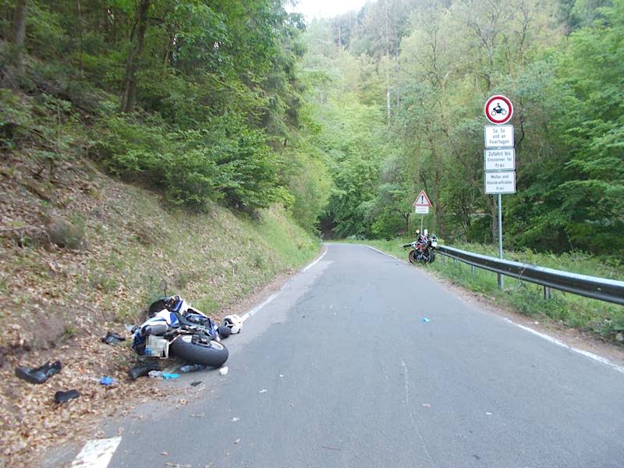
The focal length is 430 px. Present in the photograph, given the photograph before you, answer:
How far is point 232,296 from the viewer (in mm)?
9930

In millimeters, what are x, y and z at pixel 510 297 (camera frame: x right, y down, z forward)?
(4183, 1340, 9039)

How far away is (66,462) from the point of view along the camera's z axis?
123 inches

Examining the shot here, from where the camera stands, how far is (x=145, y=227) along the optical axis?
929cm

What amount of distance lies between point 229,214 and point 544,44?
1836 cm

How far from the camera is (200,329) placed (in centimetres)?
545

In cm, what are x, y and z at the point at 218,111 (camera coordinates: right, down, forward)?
(-308, -400, 1405)

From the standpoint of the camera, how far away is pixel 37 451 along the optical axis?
3275mm

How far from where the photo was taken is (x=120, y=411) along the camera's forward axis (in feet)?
13.2

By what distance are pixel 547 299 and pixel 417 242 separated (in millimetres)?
10312

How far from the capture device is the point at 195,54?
1166 centimetres

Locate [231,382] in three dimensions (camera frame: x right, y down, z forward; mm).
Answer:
(-881, 1621, 4680)

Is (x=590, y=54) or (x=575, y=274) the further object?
(x=590, y=54)

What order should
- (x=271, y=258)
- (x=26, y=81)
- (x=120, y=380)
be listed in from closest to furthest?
1. (x=120, y=380)
2. (x=26, y=81)
3. (x=271, y=258)

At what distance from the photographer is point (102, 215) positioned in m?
8.38

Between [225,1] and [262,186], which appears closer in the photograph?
[225,1]

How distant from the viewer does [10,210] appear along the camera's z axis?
6418mm

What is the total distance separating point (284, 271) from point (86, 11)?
34.5 ft

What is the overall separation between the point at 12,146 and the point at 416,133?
20.5 metres

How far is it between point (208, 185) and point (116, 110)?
3.05 m

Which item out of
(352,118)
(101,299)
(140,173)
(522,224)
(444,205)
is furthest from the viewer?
(352,118)

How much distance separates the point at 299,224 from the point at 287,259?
15950mm

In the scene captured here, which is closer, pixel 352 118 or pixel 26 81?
pixel 26 81
